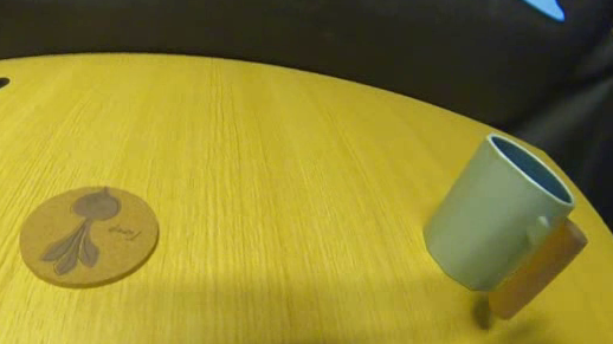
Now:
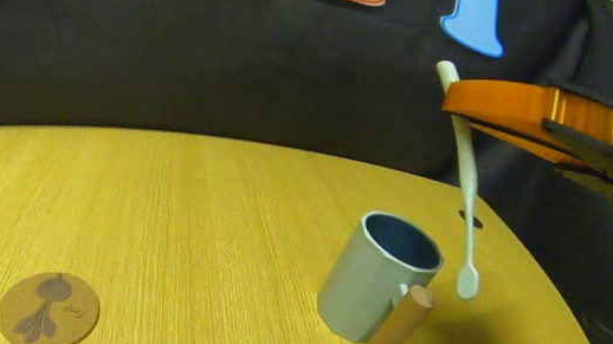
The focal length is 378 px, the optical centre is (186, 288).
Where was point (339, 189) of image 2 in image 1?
[419, 127]
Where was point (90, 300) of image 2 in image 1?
[146, 219]
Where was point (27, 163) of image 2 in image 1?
[64, 83]
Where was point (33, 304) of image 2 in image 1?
[69, 224]
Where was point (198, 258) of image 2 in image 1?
[280, 178]
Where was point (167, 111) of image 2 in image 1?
[223, 37]
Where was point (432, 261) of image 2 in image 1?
[566, 195]
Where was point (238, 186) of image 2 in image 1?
[311, 111]
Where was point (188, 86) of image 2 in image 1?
[246, 11]
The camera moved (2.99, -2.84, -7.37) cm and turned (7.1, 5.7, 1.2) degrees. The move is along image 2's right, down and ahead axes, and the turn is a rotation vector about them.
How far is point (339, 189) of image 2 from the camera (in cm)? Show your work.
Same point in image 1: (419, 127)
Lens distortion: too large to triangulate
Depth by eye ≈ 52.1 cm
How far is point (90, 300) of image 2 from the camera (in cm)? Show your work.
Same point in image 1: (146, 219)
Lens distortion: too large to triangulate
Depth by eye ≈ 29.4 cm
